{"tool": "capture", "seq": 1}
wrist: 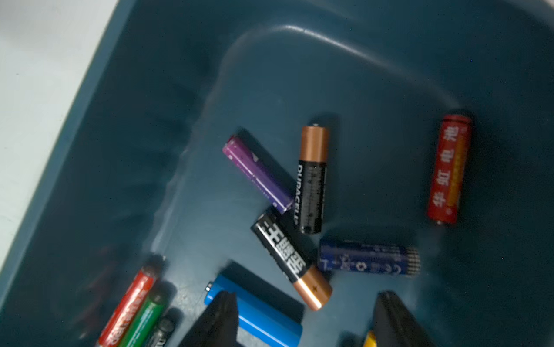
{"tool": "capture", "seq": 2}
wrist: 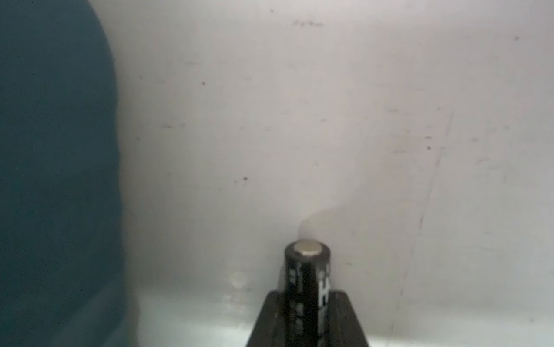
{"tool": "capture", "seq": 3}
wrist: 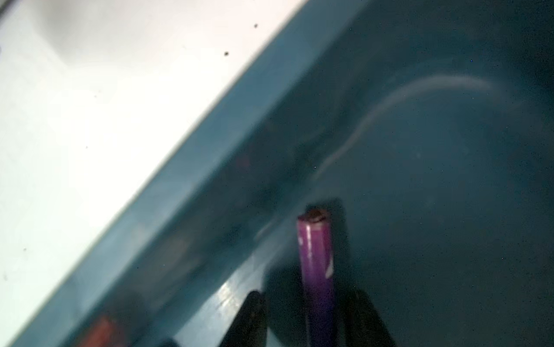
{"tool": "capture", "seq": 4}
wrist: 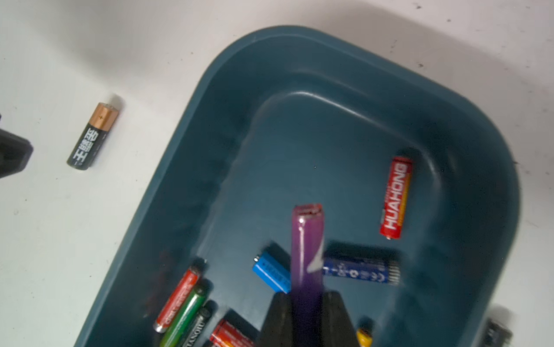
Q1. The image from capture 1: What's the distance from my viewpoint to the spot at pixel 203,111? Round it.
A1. 16cm.

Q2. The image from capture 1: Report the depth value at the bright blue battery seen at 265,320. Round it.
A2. 15cm.

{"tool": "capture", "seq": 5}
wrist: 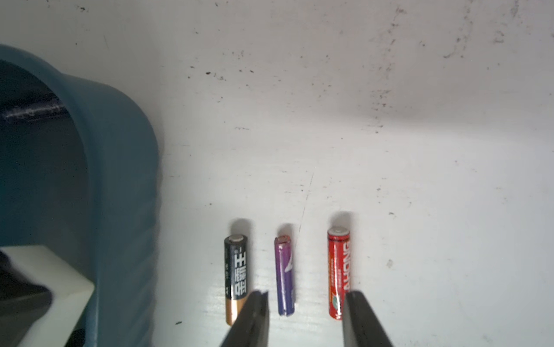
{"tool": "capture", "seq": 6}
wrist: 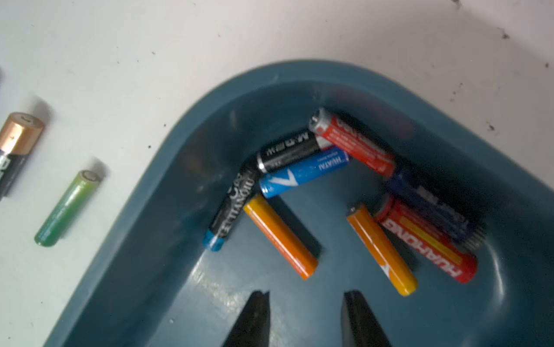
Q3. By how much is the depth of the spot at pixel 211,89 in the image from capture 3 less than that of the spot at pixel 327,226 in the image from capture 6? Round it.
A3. 4cm.

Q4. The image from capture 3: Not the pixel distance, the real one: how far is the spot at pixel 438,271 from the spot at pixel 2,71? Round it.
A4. 16cm.

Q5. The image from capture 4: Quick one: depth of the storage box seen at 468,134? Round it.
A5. 14cm.

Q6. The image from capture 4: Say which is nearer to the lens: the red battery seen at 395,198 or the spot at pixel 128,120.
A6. The red battery seen at 395,198.

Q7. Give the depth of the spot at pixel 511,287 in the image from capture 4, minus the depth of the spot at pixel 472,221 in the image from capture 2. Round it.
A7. 9cm.

